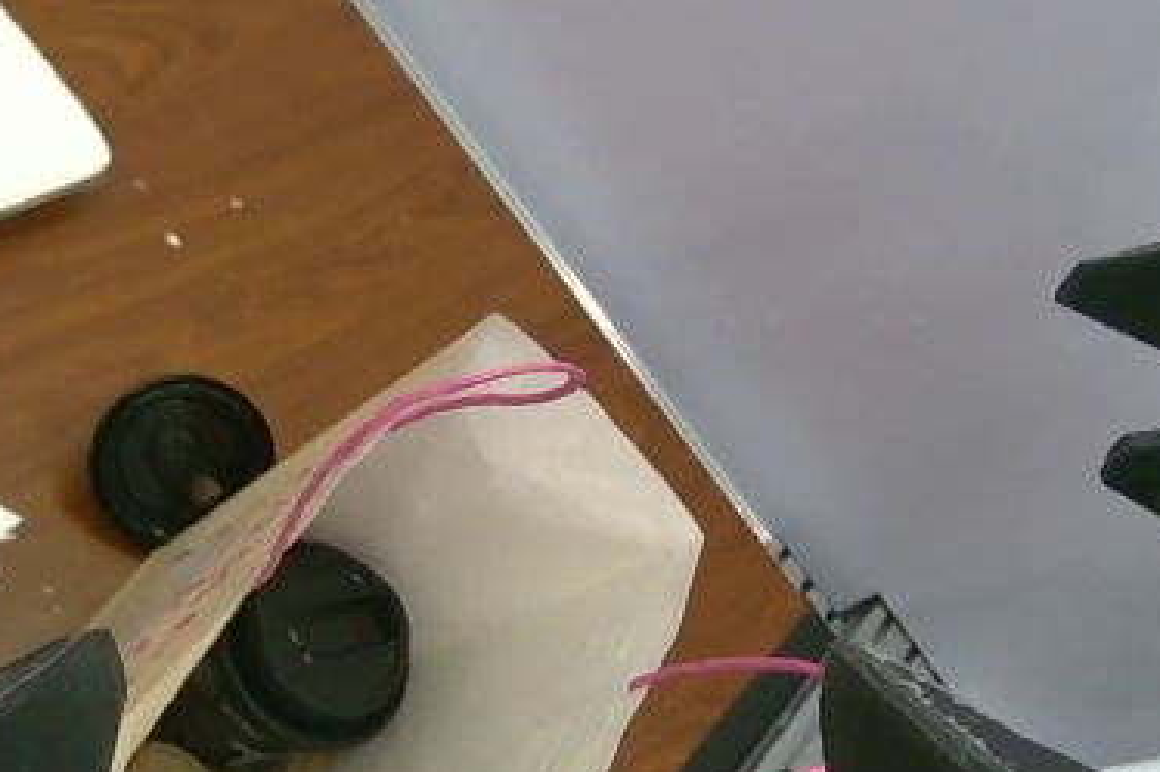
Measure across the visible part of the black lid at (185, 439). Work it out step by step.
Physical span ≈ 8.4 cm
Edge pixels: (100, 501), (243, 398)
Apparent span = √((243 - 100)² + (501 - 398)²) = 176 px
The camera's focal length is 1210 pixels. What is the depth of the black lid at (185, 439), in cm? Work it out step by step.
Depth = focal length · physical span / apparent span = 1210 · 8.4 / 176 = 57.8 cm
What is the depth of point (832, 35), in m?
0.782
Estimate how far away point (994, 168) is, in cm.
75.9
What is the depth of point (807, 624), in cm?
88.0
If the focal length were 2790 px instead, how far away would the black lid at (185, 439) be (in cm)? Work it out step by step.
Depth = focal length · physical span / apparent span = 2790 · 8.4 / 176 = 133.2 cm
